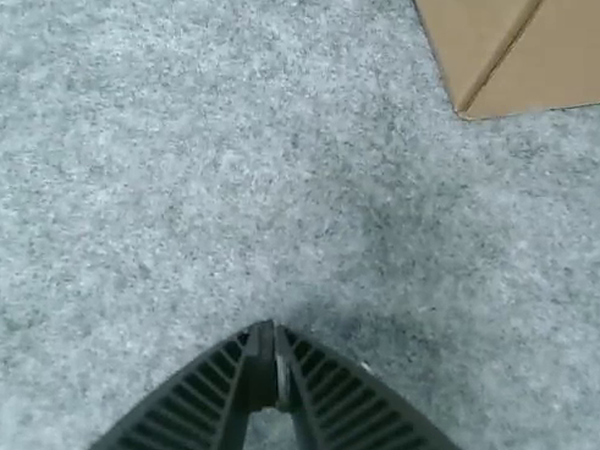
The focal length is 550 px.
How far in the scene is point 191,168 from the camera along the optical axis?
0.576ft

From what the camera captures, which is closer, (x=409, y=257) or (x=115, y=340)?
(x=115, y=340)

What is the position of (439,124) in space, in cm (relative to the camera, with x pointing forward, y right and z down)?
(19.7, 4.9, -3.6)

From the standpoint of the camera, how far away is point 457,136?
19.6cm

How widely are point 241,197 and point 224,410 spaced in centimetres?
8.6

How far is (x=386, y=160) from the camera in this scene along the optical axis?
187mm

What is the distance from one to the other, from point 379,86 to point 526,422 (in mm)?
121

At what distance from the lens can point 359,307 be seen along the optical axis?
166 millimetres

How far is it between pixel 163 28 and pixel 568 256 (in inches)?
6.25

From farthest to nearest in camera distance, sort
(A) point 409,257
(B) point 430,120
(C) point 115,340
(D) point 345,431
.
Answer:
(B) point 430,120
(A) point 409,257
(C) point 115,340
(D) point 345,431

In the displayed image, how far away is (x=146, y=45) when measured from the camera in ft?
0.630

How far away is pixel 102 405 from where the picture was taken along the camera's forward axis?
0.479 ft

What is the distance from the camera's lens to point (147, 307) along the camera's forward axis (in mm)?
158

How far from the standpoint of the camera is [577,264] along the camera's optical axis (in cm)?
18.2

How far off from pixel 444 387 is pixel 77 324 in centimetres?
10.6

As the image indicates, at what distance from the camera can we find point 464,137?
19.6 cm

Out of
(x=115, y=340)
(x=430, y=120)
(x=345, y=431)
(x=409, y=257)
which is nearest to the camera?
(x=345, y=431)

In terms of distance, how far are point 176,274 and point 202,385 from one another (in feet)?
0.200

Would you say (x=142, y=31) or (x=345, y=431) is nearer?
(x=345, y=431)

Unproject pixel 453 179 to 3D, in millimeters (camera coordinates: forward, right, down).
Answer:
(188, 53, -16)

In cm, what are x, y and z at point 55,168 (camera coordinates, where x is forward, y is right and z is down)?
(16.9, -7.4, -1.7)

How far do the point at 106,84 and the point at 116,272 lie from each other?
65mm

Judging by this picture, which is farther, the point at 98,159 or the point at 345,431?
the point at 98,159
